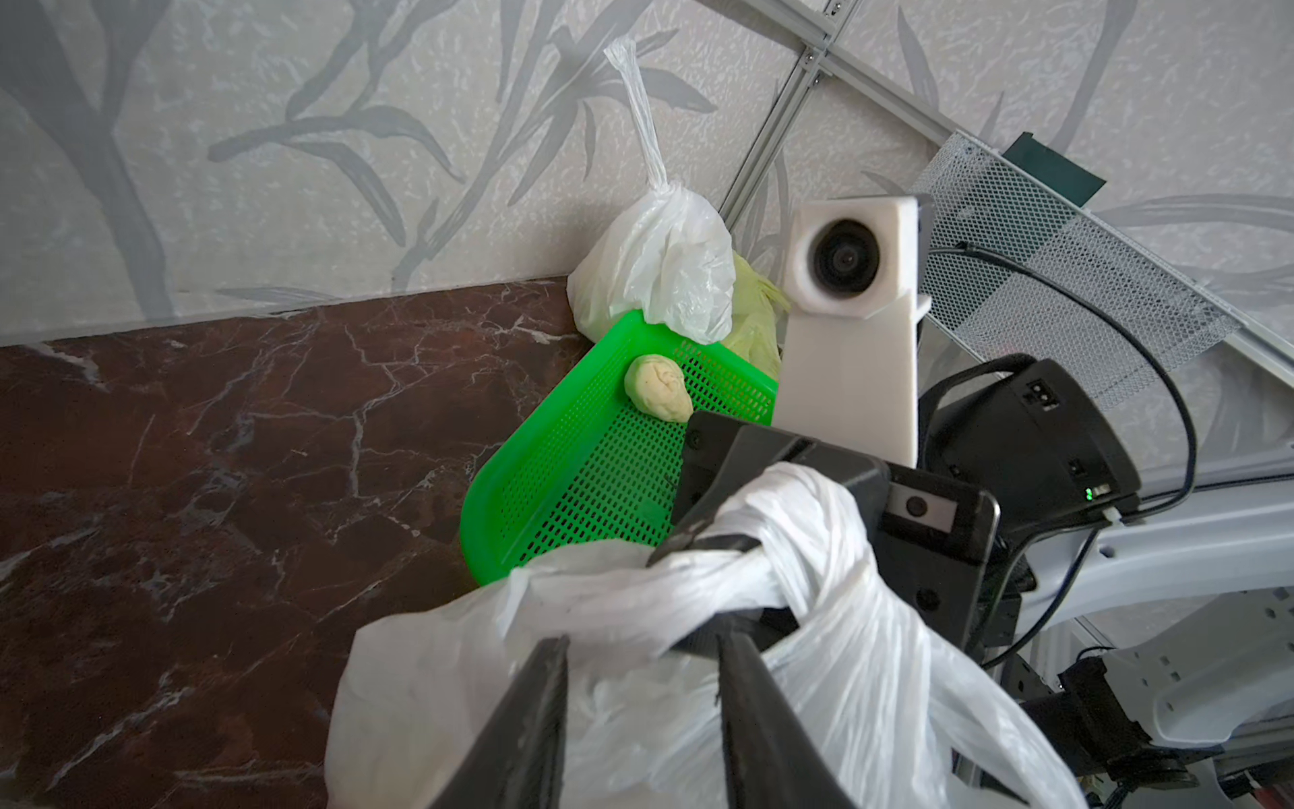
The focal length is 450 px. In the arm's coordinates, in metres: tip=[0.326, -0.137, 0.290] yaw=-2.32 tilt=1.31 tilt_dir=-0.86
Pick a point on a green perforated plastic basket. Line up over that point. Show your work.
Green perforated plastic basket: pixel (581, 476)
Going straight down, the gripper lands at: (644, 658)
Offset right in the picture ≈ 0.045 m (measured in the arm's xy plane; from this camera angle, the point appears left of the landing spot)
Offset up in the picture ≈ 0.256 m
Picture right, in the arm's axes = (cos(yaw), sin(yaw)) = (cos(-2.32), sin(-2.32)) = (-0.681, -0.732)
Picture up, in the arm's axes = (-sin(yaw), cos(yaw)) = (0.732, -0.681)
Move = offset right × picture right + offset up × picture up = 0.045 × (-0.681, -0.732) + 0.256 × (0.732, -0.681) = (0.157, -0.207) m
Goal = tip + move = (0.326, -0.137) + (0.157, -0.207) = (0.483, -0.344) m
Distance to move = √(0.157² + (-0.207)²) = 0.260 m
Lined up before the move (within 0.02 m)? 0.260 ≥ 0.02, so no
